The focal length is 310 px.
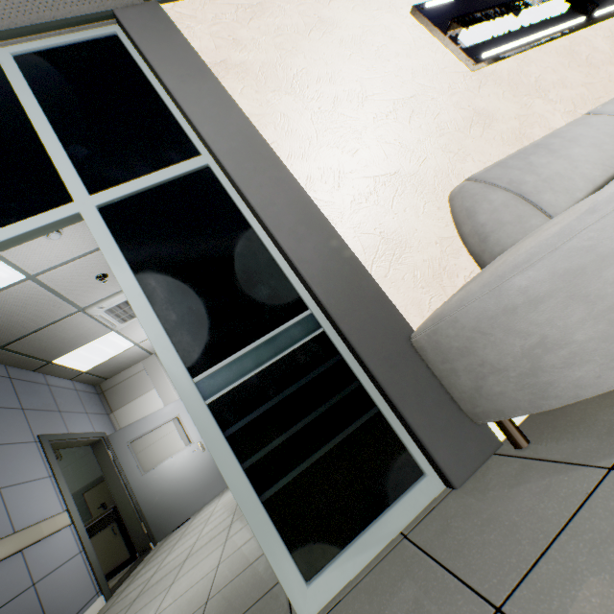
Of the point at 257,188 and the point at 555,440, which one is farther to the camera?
the point at 257,188

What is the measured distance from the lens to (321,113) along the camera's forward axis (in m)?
1.92

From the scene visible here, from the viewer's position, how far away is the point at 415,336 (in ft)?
4.40

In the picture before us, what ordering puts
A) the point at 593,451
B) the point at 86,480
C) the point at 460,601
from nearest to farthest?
1. the point at 460,601
2. the point at 593,451
3. the point at 86,480

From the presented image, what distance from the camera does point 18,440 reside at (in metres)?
3.73

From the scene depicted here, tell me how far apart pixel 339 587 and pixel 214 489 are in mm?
5752

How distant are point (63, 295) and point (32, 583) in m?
2.94

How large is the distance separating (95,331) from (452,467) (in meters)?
5.34

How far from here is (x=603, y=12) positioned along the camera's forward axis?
2.81 meters

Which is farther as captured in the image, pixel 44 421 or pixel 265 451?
pixel 44 421

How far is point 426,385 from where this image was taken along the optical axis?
53.6 inches

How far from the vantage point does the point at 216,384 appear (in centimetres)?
133

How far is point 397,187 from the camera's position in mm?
1791

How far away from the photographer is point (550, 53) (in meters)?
2.54

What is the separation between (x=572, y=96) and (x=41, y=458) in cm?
668

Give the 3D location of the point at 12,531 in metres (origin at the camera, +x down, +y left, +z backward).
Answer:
(2.20, 2.89, -3.02)

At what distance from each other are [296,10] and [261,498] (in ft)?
10.3

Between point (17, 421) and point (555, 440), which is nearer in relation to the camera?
point (555, 440)

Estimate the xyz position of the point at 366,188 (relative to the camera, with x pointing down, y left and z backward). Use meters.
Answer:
(-0.68, -0.34, -1.76)

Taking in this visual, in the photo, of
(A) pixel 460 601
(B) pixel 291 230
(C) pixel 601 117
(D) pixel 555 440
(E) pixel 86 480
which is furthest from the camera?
(E) pixel 86 480

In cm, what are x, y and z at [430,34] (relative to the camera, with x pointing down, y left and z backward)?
(-214, -96, -240)

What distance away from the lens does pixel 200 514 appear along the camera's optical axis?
528 centimetres

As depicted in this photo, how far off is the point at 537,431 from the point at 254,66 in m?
2.54
